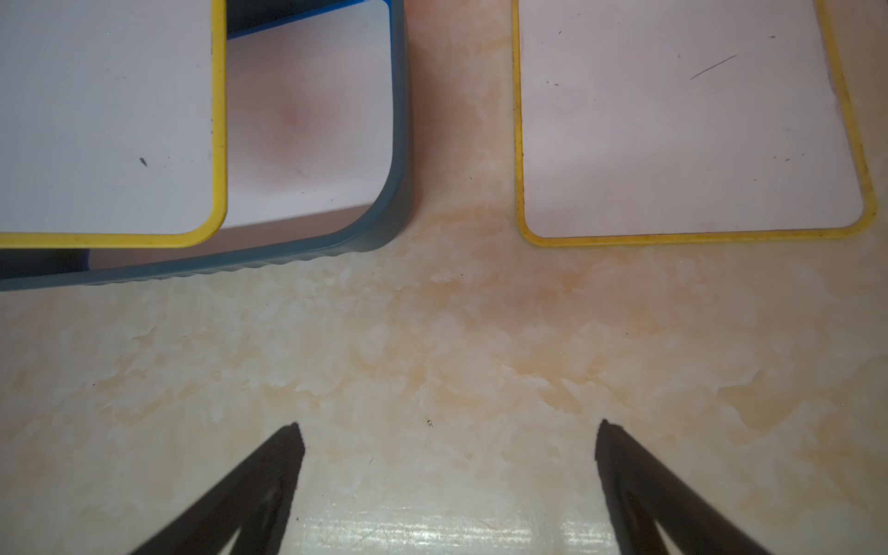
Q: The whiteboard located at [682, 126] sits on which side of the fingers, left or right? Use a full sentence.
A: With respect to the fingers, the whiteboard located at [682, 126] is located on the right.
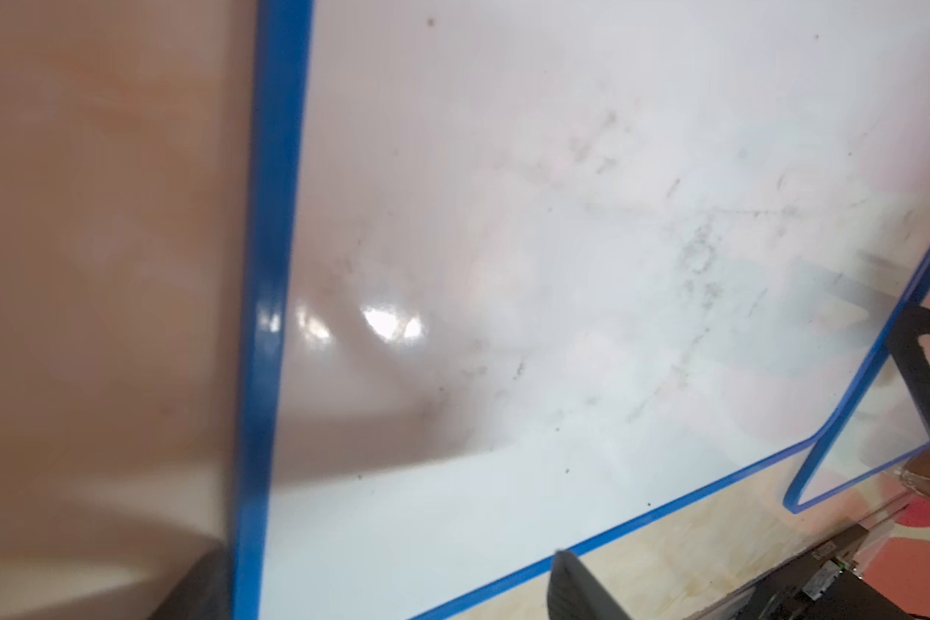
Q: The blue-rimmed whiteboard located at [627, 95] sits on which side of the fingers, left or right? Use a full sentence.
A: With respect to the fingers, the blue-rimmed whiteboard located at [627, 95] is located on the right.
